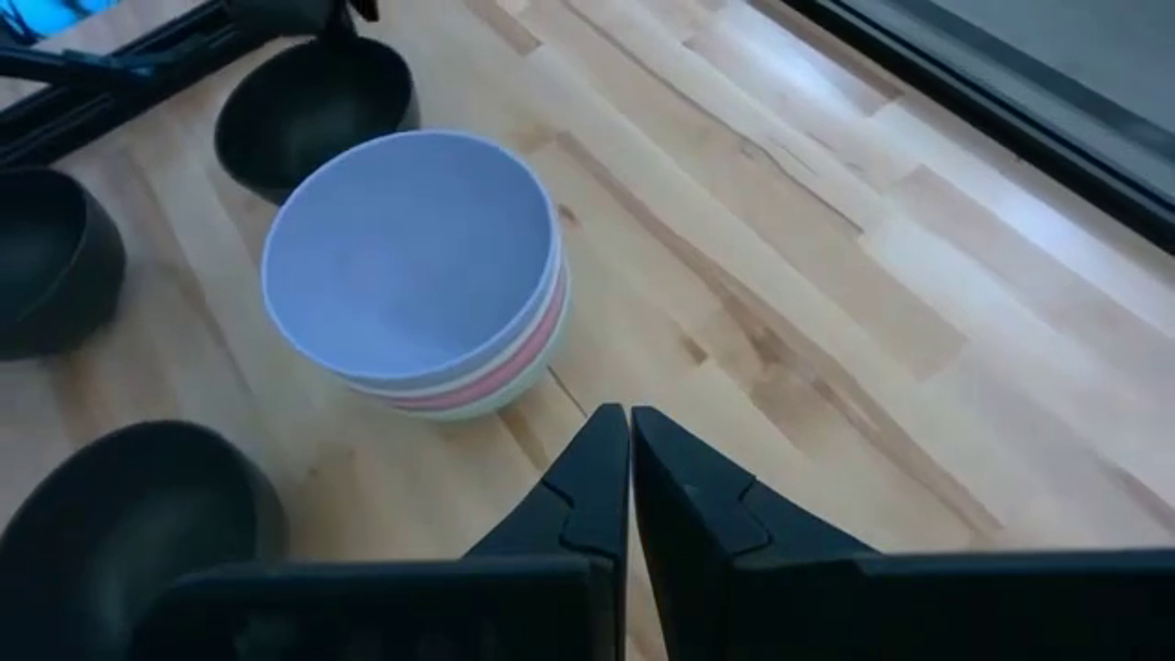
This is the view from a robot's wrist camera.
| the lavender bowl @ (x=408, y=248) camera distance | 36.9 cm |
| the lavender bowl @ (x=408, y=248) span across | 16.2 cm |
